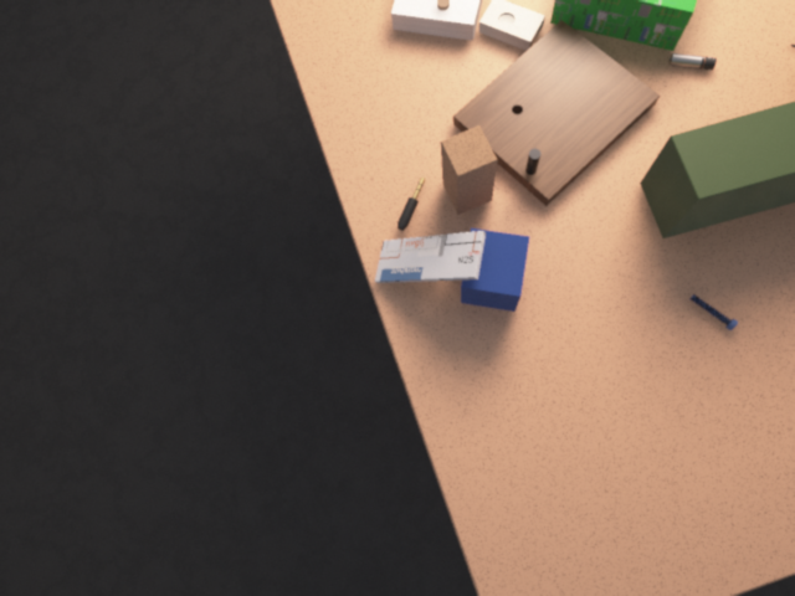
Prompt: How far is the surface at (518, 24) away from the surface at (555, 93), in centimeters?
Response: 10.8cm.

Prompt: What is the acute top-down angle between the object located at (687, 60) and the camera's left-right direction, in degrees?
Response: 12°.

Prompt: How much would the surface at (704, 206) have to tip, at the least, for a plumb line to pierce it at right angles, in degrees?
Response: 90°.

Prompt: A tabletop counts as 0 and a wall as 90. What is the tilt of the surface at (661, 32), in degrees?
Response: 90°.

